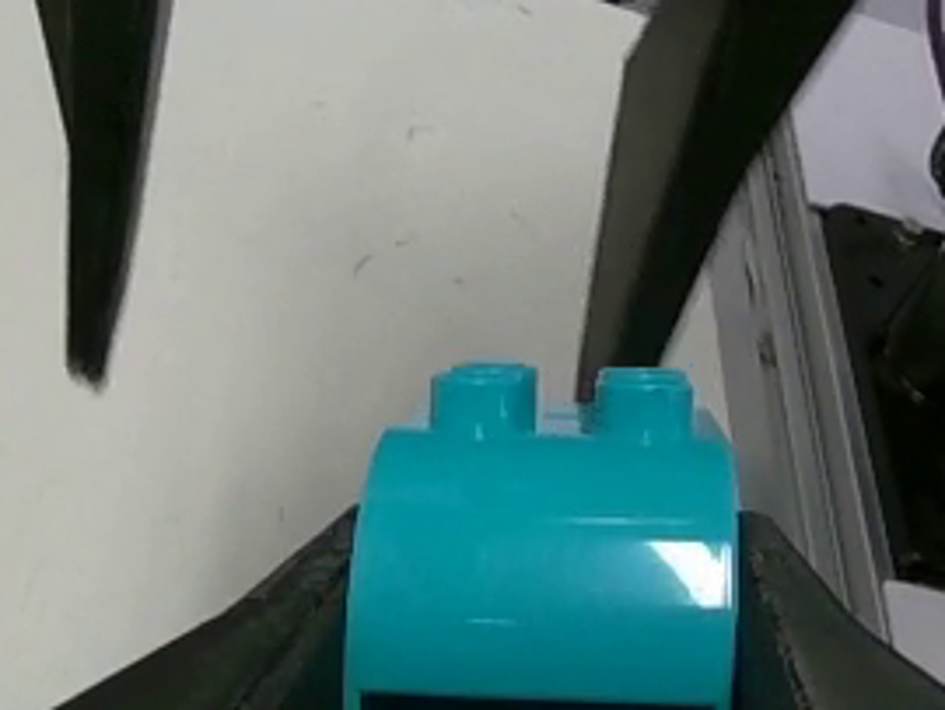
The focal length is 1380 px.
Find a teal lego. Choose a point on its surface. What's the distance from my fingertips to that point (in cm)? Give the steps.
Where the fingertips would meet: pixel (557, 536), depth ≈ 14.9 cm
Teal lego: pixel (544, 557), depth ≈ 11.4 cm
Ahead = object depth - fingertip depth = 11.4 - 14.9 = -3.5 cm
Right of the fingertips ≈ 0.0 cm
Down from the fingertips ≈ -0.2 cm
Straight-line distance = √(ahead² + right² + down²) = √((-3.5)² + 0.0² + (-0.2)²) = 3.5 cm
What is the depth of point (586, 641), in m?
0.112
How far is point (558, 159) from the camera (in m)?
0.584
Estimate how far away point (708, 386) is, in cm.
52.4
